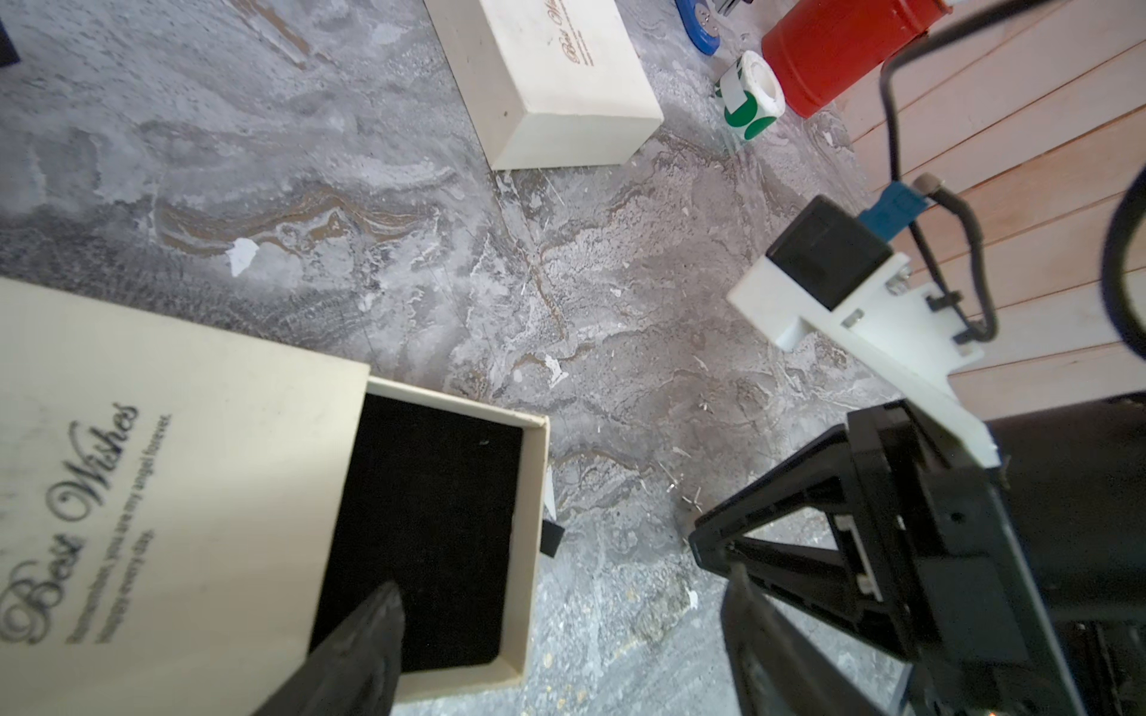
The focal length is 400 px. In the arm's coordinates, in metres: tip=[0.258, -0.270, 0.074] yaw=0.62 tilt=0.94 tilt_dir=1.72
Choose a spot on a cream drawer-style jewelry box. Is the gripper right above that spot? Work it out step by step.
Cream drawer-style jewelry box: at (155, 496)
Going straight down, the gripper lands at: (486, 570)
Gap right in the picture ≈ -0.081 m
Gap up in the picture ≈ 0.021 m
Picture right, in the arm's axes = (cos(yaw), sin(yaw)) = (cos(0.62), sin(0.62)) = (0.814, 0.581)
Picture up, in the arm's axes = (-sin(yaw), cos(yaw)) = (-0.581, 0.814)
Move = gap right × picture right + gap up × picture up = -0.081 × (0.814, 0.581) + 0.021 × (-0.581, 0.814) = (-0.078, -0.030) m
New position = tip + move = (0.258, -0.270) + (-0.078, -0.030) = (0.180, -0.300) m
Distance to move = √((-0.078)² + (-0.030)²) = 0.084 m
Lined up (within 0.02 m)? 0.084 ≥ 0.02, so no
